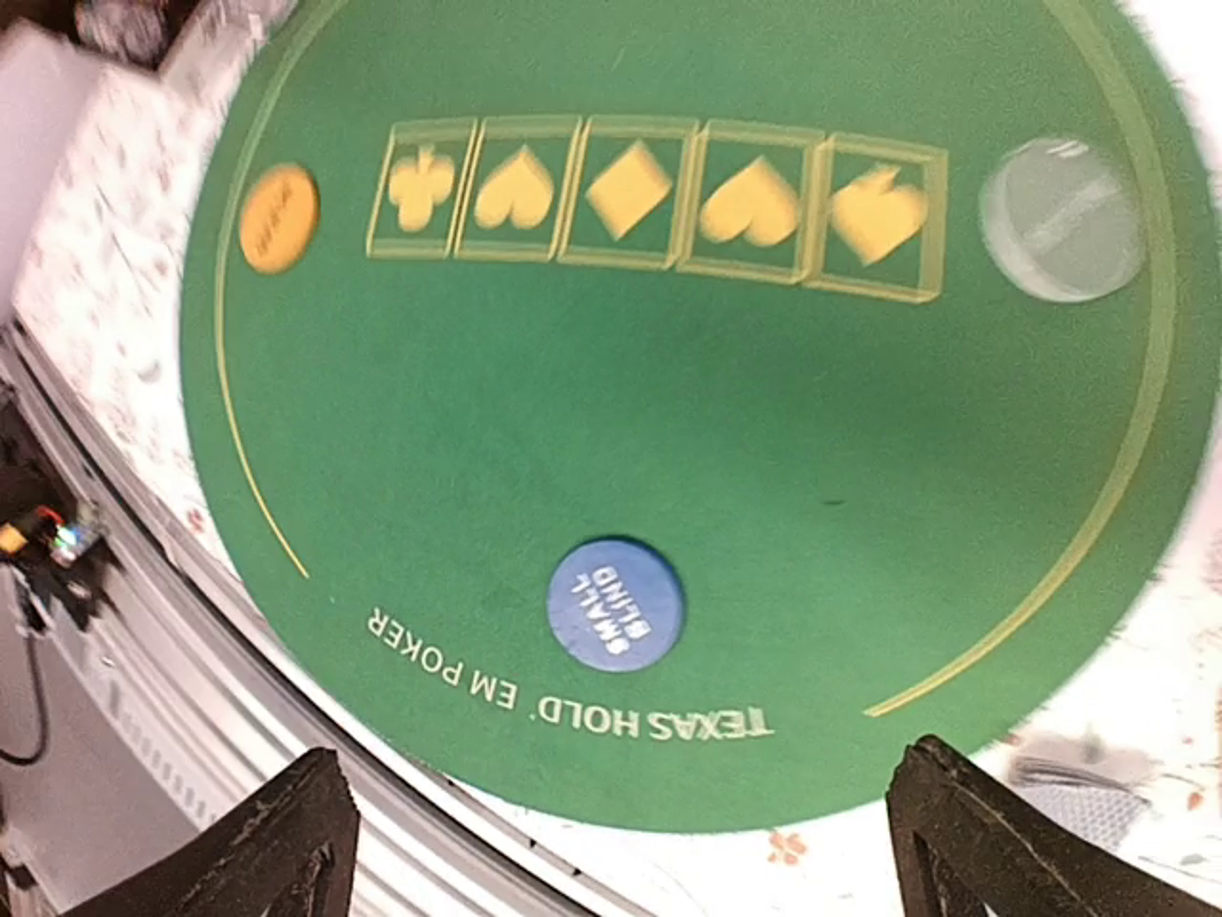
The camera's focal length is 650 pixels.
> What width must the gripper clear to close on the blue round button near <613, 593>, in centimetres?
4.9
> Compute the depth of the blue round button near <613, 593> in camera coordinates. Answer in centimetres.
22.5
